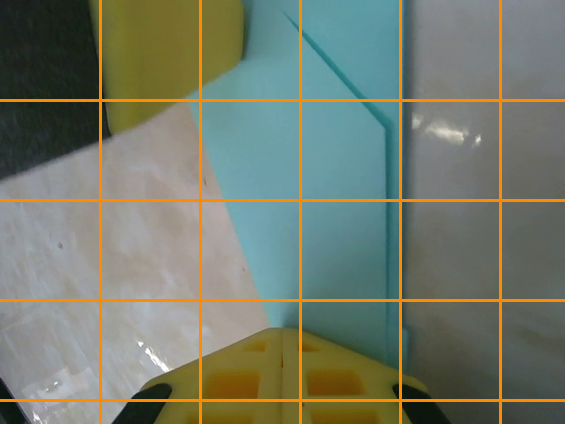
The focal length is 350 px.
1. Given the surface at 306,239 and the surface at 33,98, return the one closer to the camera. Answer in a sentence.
Of the two, the surface at 306,239 and the surface at 33,98, the one nearest the camera is the surface at 33,98.
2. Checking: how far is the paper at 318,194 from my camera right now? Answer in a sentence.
From the lens, the paper at 318,194 is about 0.078 meters away.
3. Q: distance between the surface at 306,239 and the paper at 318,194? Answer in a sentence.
The Euclidean distance from the surface at 306,239 to the paper at 318,194 measures 0.011 meters.
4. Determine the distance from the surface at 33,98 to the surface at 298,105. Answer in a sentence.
A straight line from the surface at 33,98 to the surface at 298,105 would be 0.048 meters long.
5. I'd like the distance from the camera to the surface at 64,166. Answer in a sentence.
The distance from the camera to the surface at 64,166 is 0.146 meters.
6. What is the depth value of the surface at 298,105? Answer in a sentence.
From the lens, the surface at 298,105 is about 0.076 meters away.
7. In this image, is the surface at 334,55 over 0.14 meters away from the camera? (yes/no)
no
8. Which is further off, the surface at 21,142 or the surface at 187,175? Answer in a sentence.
As for the surface at 21,142 and the surface at 187,175, the farther away is the surface at 187,175.
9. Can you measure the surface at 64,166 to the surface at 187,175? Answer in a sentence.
Taking depth into account, the surface at 64,166 and the surface at 187,175 are 0.078 meters apart.
